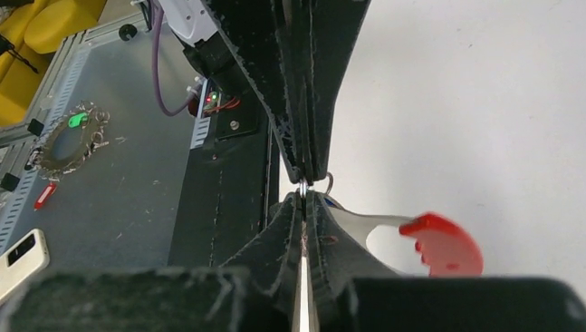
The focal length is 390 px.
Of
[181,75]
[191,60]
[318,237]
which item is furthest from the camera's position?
[181,75]

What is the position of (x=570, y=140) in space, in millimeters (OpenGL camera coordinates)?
(292, 27, -396)

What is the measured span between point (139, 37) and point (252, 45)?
84.5 centimetres

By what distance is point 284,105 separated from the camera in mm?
115

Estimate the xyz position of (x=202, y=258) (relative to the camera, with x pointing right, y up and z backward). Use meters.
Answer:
(-0.112, -0.114, -0.496)

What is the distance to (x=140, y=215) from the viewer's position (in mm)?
576

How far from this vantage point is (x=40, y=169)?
2.370 feet

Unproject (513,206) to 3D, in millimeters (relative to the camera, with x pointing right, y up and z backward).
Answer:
(223, -41, -385)

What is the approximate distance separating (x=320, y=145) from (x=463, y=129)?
0.37 meters

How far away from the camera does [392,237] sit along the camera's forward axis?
0.42m

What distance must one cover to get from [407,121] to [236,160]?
0.24 meters

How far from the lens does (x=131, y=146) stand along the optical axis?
0.66 metres

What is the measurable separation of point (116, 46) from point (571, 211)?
871 millimetres

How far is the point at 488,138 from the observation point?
43.1cm

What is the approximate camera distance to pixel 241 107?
59.9 centimetres

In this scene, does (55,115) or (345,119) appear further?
(55,115)

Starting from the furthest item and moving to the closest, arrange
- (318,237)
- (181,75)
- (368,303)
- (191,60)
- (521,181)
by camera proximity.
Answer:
(181,75)
(191,60)
(521,181)
(318,237)
(368,303)

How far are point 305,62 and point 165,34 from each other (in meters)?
0.79

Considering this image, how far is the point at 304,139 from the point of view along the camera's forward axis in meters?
0.13

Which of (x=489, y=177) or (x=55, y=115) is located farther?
(x=55, y=115)

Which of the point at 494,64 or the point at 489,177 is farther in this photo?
the point at 494,64

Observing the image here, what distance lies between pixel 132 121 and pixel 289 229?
66.5 cm

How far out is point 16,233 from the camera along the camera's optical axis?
2.172 ft
